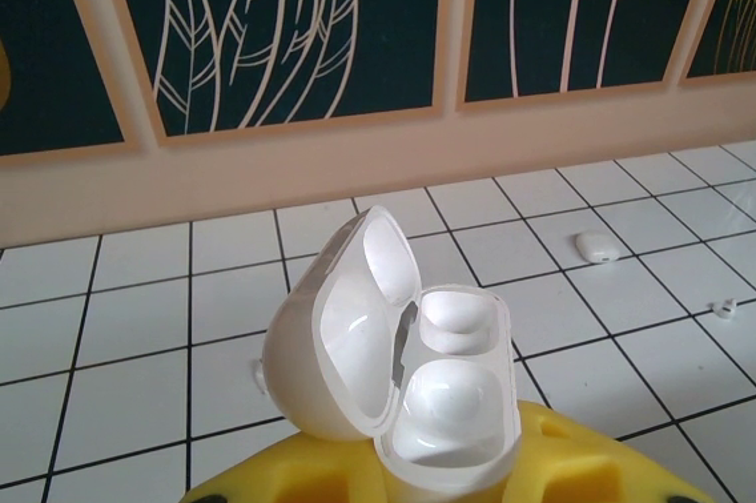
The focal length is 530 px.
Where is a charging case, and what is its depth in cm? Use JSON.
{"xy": [397, 363], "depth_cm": 8.8}
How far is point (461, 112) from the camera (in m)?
0.67
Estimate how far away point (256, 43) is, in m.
0.54
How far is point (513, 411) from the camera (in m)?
0.08
